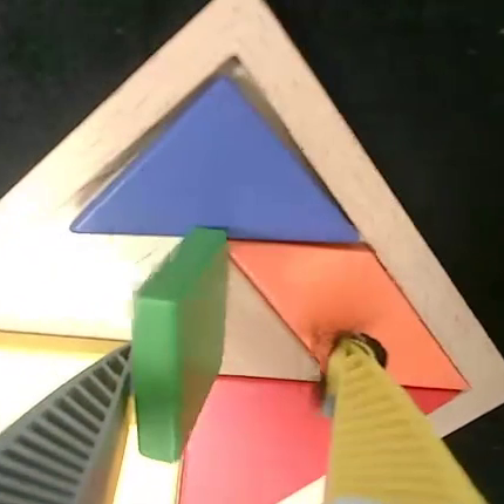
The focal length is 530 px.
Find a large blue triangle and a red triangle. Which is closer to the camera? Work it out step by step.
Large blue triangle: at (218, 176), depth ≈ 11.7 cm
Red triangle: at (247, 457), depth ≈ 14.6 cm
Comparison: 11.7 < 14.6
Answer: large blue triangle
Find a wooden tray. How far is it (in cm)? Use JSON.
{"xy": [374, 229], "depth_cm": 12.0}
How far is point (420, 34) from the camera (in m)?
0.110
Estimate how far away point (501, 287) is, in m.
0.134
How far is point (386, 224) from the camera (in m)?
0.119
